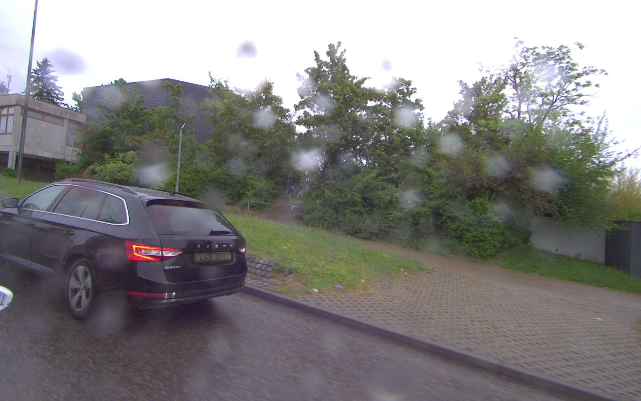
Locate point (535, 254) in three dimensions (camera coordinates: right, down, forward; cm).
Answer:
(1049, 212, 1617)

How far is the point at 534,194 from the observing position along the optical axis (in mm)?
14718

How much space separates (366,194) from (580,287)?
1016 centimetres

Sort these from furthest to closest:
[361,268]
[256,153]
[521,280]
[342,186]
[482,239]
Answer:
[256,153] → [342,186] → [482,239] → [521,280] → [361,268]

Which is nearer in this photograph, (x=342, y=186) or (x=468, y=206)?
(x=468, y=206)

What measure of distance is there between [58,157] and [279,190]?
80.8 ft

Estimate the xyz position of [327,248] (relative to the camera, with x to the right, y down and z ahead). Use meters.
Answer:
(0.16, 1.01, 8.96)

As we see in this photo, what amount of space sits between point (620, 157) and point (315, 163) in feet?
49.0

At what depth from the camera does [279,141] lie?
841 inches

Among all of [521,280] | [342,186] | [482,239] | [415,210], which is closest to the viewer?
[521,280]

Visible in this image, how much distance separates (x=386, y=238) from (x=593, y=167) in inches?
375

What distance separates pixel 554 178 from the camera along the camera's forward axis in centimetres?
1648

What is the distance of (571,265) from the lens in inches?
591

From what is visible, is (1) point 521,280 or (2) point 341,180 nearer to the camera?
(1) point 521,280

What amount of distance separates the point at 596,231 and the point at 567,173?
2956mm

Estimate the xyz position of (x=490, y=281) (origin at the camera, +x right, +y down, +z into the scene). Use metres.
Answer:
(4.86, 1.99, 9.49)

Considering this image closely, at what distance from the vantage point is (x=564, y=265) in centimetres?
1454

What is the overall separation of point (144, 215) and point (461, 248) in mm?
13675

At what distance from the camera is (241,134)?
23594 mm

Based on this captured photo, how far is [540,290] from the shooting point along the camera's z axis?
9.18 metres

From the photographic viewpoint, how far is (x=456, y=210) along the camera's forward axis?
48.1 feet

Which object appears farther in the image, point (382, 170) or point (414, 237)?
point (382, 170)

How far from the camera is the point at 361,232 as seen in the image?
16.5m
